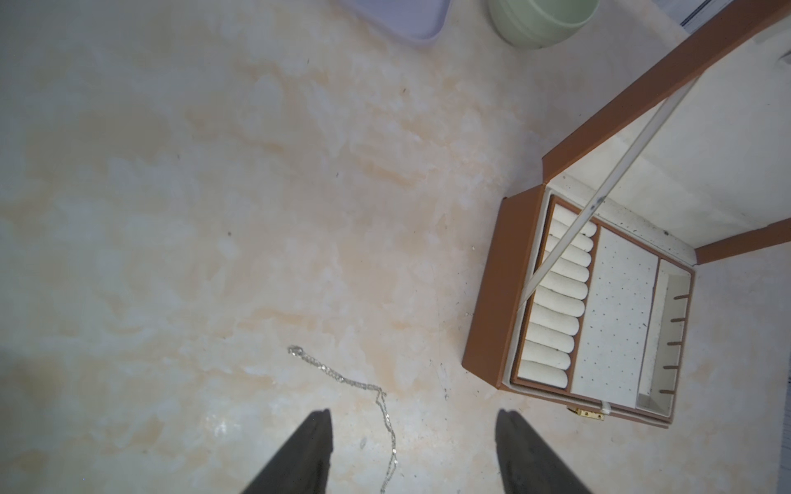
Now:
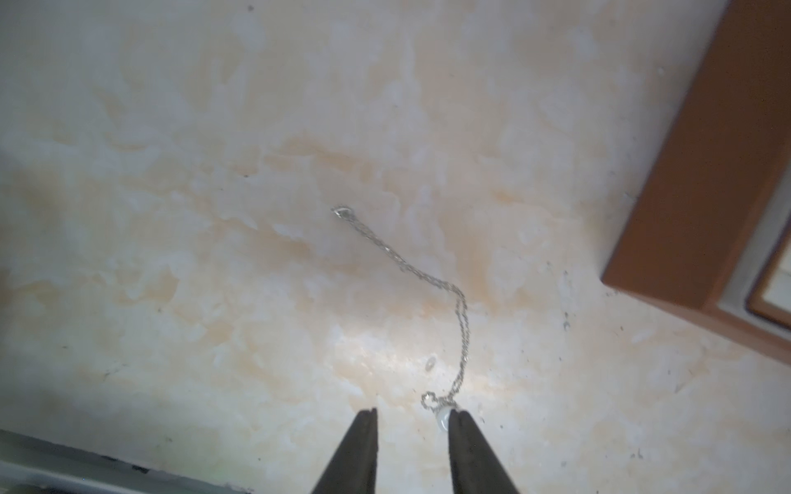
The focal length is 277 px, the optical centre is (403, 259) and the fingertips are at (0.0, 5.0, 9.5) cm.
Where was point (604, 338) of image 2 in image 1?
[469, 399]
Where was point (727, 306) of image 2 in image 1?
[505, 383]
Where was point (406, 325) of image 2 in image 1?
[344, 419]
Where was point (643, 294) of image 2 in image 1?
[478, 375]
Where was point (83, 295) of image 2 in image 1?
[71, 454]
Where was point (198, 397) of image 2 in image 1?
out of view
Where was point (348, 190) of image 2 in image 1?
[299, 336]
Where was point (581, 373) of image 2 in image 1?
[460, 425]
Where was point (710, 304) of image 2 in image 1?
[499, 383]
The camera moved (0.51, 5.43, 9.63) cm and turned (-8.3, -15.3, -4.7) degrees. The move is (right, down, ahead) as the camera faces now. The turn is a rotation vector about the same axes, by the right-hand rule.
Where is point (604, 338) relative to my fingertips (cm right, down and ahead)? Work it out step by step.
Match in image 1: (469, 399)
Lens distortion: small
Corrected for the turn = (469, 399) rotated by (8.3, 15.3, 4.7) degrees = (536, 370)
Parallax in x = 536 - 604 = -68 px
Pixels from centre = 536 - 403 = 133 px
Depth = (focal length * move right - pixels from centre * move ahead) / parallax = (277 * 0.51 - 133 * 9.63) / (-68) = (141.27 - 1280.79) / (-68) = -1139.52 / (-68) = 16.8 cm
Right of the camera ~ 12.2 cm
Down from the camera ~ 4.5 cm
From the fingertips = (right, down, depth) - fingertips = (12.2, 4.5, 16.8) - (0.0, 5.0, 9.5) = (12.2, -0.5, 7.3) cm
Would the fingertips close on that exact spot? no
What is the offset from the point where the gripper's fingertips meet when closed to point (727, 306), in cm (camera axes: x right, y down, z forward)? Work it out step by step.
Match in image 1: (505, 383)
Lens distortion: small
Corrected for the turn = (505, 383) rotated by (8.3, 15.3, 4.7) degrees = (581, 362)
Parallax in x = 581 - 727 = -146 px
Pixels from centre = 581 - 403 = 178 px
Depth = (focal length * move right - pixels from centre * move ahead) / parallax = (277 * 0.51 - 178 * 9.63) / (-146) = (141.27 - 1714.14) / (-146) = -1572.87 / (-146) = 10.8 cm
Right of the camera = (x - centre x) * depth / focal length = (727 - 403) * 10.8 / 277 = 12.6 cm
Down from the camera = (y - centre y) * depth / focal length = (306 - 259) * 10.8 / 277 = 1.8 cm
From the fingertips = (right, down, depth) - fingertips = (12.6, 1.8, 10.8) - (0.0, 5.0, 9.5) = (12.6, -3.2, 1.3) cm
Would the fingertips close on that exact spot? no
